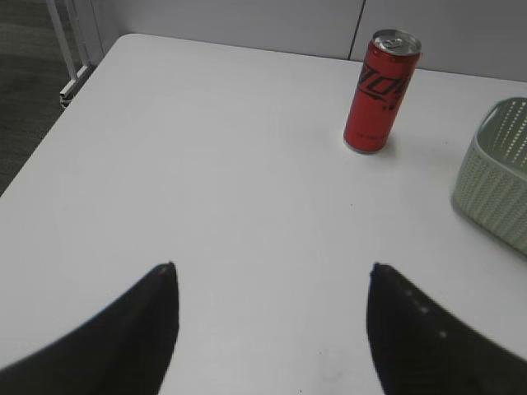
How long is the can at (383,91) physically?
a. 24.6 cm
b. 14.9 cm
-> b
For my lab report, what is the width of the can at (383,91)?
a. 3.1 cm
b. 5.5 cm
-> b
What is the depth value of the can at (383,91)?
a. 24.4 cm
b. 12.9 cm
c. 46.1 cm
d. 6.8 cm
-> c
